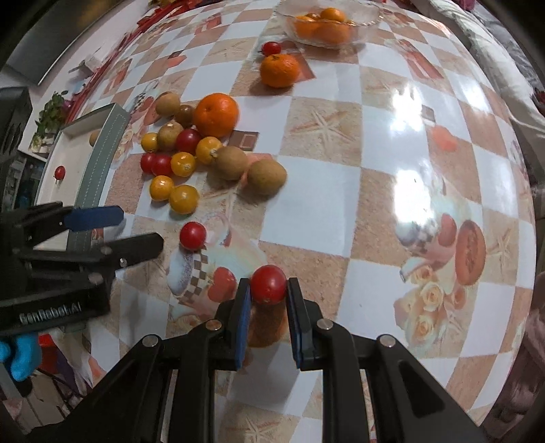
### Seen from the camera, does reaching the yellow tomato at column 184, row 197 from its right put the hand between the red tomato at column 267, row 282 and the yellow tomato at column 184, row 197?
yes

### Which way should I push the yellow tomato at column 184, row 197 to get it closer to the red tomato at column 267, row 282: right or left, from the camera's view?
right

